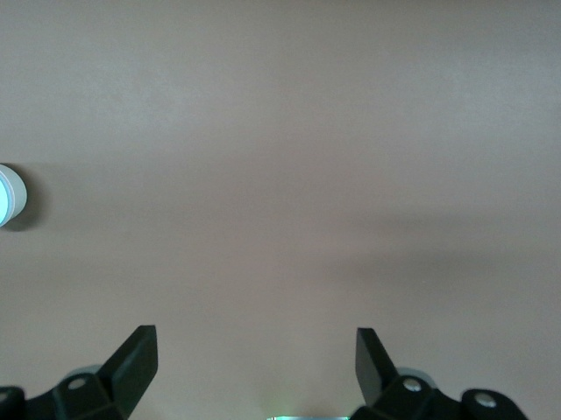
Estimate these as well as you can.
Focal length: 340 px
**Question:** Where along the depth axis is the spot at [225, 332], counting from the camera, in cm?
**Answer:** Depth: 64.9 centimetres.

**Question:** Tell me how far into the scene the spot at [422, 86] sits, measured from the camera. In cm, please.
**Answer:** About 56.3 centimetres from the camera.

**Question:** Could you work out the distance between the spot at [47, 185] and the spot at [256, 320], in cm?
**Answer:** 44.7 centimetres or so.

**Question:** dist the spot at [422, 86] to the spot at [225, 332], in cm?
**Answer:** About 56.7 centimetres.

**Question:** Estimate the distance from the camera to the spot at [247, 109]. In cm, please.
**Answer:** Maybe 56.9 centimetres.

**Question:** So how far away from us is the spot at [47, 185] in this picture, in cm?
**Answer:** It's roughly 59.2 centimetres from the lens.

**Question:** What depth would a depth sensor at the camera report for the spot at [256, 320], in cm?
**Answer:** It's about 64.5 centimetres away.

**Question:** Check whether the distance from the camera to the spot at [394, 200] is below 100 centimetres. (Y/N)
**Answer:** Y

